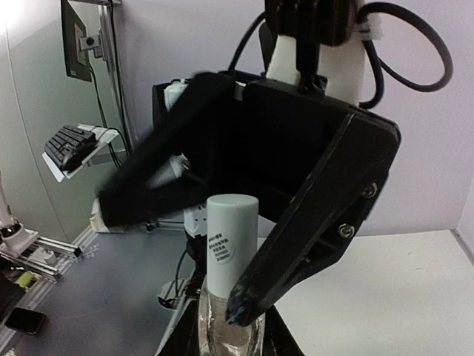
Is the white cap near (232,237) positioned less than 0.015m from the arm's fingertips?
no
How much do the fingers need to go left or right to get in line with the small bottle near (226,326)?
0.004m to the left
